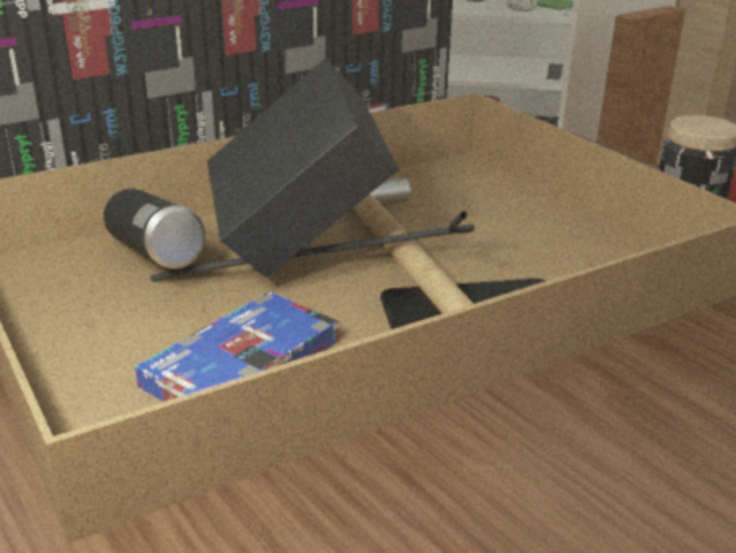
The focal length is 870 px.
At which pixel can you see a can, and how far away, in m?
(154, 227), 0.720 m

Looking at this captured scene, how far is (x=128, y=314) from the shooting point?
0.730 meters

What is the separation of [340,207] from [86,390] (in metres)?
0.244

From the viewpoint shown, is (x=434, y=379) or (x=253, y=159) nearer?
(x=434, y=379)

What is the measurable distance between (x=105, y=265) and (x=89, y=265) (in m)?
0.015

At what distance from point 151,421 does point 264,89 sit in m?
0.732

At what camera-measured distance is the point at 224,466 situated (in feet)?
1.793

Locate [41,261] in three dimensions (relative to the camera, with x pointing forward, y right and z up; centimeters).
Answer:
(81.1, -30.4, 1.4)

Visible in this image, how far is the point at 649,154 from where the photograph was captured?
2083 mm

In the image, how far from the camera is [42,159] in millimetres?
1015

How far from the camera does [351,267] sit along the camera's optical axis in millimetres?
809

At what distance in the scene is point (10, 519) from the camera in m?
0.524

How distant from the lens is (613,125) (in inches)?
77.40

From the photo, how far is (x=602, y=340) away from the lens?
0.703m

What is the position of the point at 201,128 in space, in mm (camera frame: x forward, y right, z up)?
(1122, -213, 189)

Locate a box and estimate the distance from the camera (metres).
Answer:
[238,346], 0.652 metres

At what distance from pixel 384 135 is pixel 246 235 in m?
0.332

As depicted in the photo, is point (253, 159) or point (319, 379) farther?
point (253, 159)
